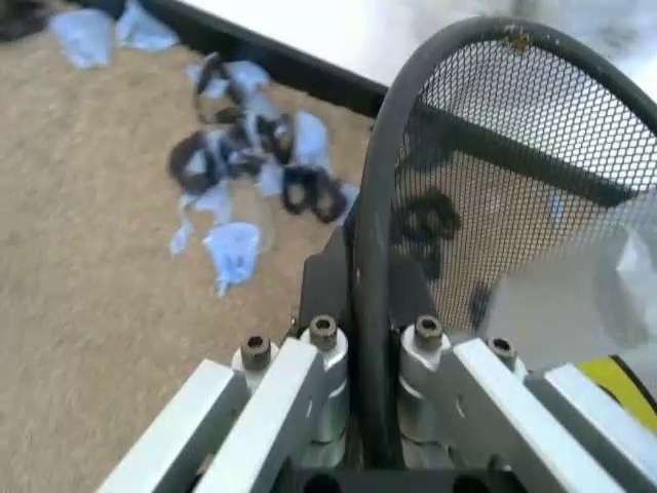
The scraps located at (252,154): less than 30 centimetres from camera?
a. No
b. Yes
a
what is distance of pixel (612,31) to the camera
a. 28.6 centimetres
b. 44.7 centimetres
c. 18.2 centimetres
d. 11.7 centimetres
a
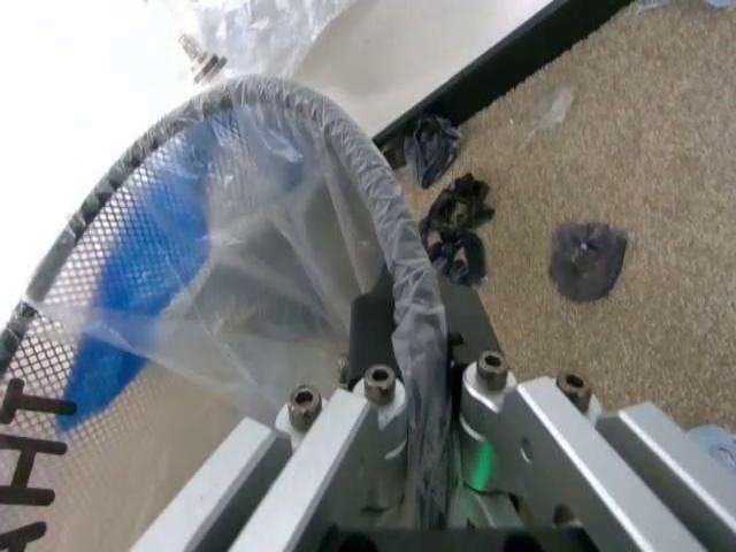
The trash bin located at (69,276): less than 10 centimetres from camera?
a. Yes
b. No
b
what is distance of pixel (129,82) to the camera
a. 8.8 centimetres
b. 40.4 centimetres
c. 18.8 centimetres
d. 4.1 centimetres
b
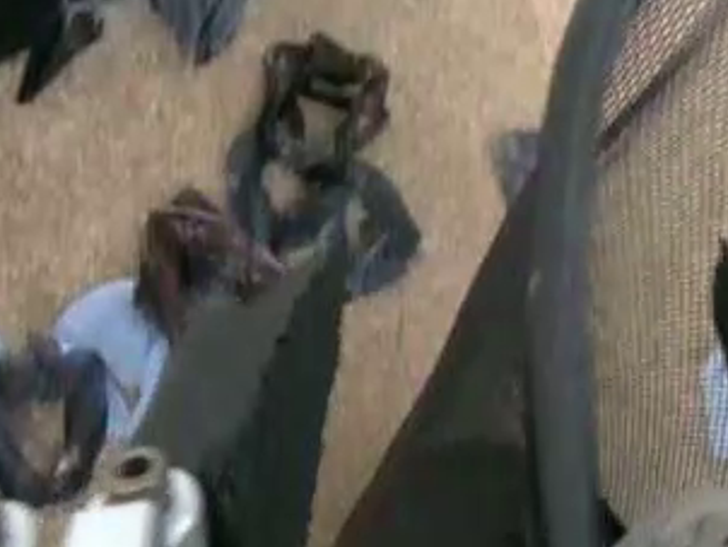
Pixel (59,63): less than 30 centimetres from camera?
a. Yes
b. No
b
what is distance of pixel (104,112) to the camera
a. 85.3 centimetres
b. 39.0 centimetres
b
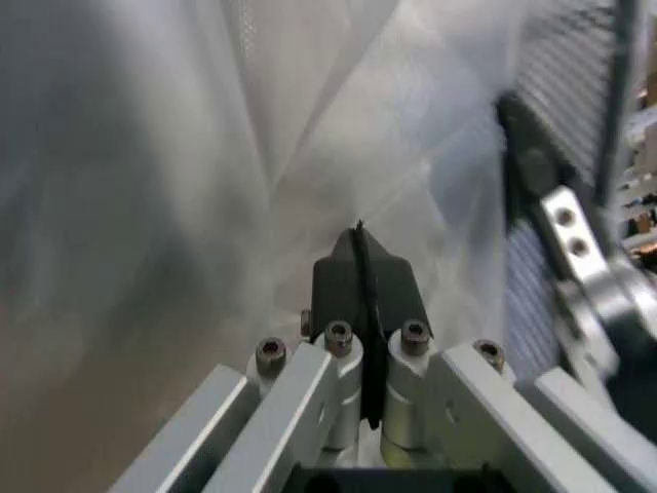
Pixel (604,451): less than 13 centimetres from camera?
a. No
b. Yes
b
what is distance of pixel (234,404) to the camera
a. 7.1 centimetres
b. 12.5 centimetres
a
